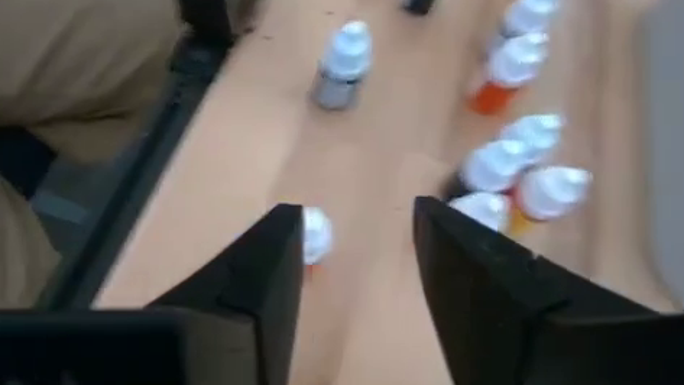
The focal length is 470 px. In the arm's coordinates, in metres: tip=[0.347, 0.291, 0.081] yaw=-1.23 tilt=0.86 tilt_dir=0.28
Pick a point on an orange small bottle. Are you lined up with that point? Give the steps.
Orange small bottle: at (512, 65)
Where the gripper would land, going straight down: (329, 284)
Gap right in the picture ≈ 0.075 m
Gap up in the picture ≈ 0.082 m
Picture right, in the arm's axes = (cos(yaw), sin(yaw)) = (cos(-1.23), sin(-1.23)) = (0.334, -0.942)
Picture up, in the arm's axes = (-sin(yaw), cos(yaw)) = (0.942, 0.334)
Move = gap right × picture right + gap up × picture up = 0.075 × (0.334, -0.942) + 0.082 × (0.942, 0.334) = (0.102, -0.043) m
Goal = tip + move = (0.347, 0.291) + (0.102, -0.043) = (0.449, 0.248) m
Length of the move = √(0.102² + (-0.043)²) = 0.111 m
Lined up (within 0.02 m)? 0.111 ≥ 0.02, so no
